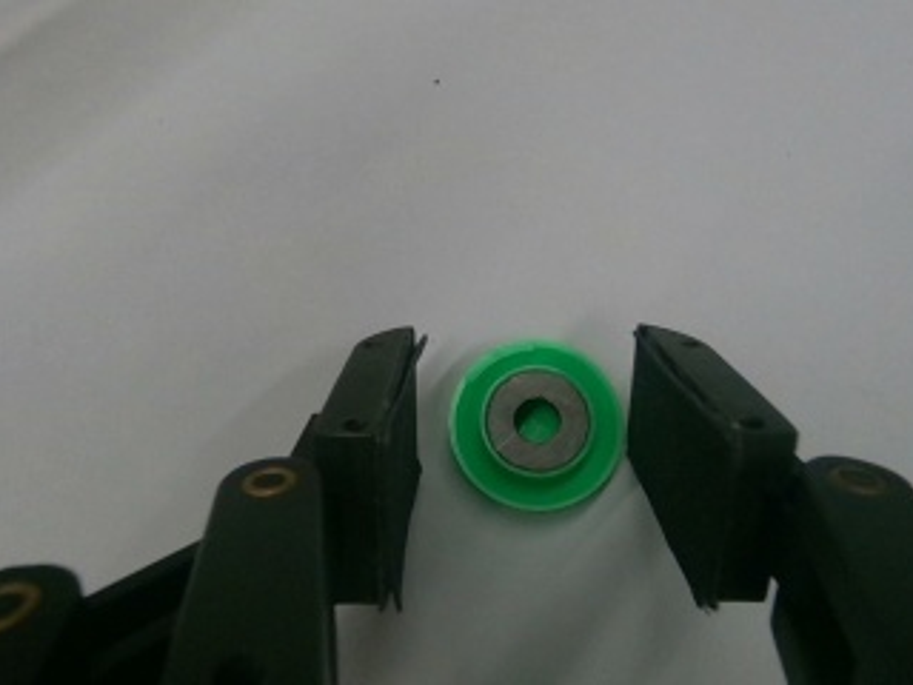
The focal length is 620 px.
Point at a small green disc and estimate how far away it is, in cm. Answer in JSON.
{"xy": [534, 492], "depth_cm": 10.3}
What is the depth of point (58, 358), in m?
0.115
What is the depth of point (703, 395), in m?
0.075
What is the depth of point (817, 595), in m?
0.062
